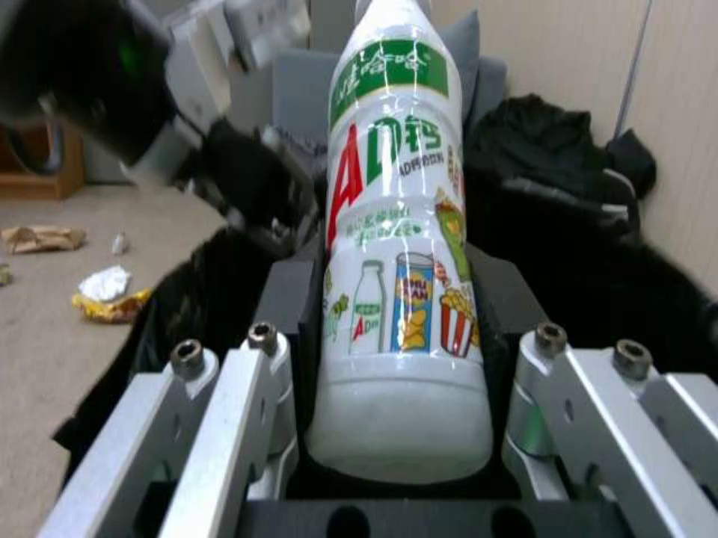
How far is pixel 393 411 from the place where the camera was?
8.6cm

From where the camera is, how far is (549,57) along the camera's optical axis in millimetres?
1206

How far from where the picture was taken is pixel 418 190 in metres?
0.104

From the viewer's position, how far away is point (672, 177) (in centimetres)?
88.0

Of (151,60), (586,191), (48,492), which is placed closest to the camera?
(151,60)

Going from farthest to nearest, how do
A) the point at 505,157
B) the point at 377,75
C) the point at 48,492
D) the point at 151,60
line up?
the point at 505,157, the point at 48,492, the point at 151,60, the point at 377,75

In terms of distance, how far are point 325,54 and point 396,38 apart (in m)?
1.801

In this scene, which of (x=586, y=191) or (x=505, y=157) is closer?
(x=586, y=191)

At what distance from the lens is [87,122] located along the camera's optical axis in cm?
13.6

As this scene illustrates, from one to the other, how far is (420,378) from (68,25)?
0.145m

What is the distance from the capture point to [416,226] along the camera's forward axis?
0.329 feet

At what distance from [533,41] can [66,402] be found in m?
1.497

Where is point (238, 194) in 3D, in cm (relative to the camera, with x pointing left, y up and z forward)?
(5.7, 2.6, 17.1)

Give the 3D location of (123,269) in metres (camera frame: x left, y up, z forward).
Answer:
(0.686, 0.000, 1.048)

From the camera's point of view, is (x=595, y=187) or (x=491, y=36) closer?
(x=595, y=187)

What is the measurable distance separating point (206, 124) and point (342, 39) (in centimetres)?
187.3

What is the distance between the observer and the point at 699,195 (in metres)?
0.829

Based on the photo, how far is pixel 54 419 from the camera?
59.3cm

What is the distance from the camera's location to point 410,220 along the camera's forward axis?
0.101 meters

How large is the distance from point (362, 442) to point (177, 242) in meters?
1.383

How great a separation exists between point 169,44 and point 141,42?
0.011 m

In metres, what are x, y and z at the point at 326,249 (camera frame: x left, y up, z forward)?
(0.011, 0.005, 0.117)

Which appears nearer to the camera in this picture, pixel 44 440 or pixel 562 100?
pixel 44 440
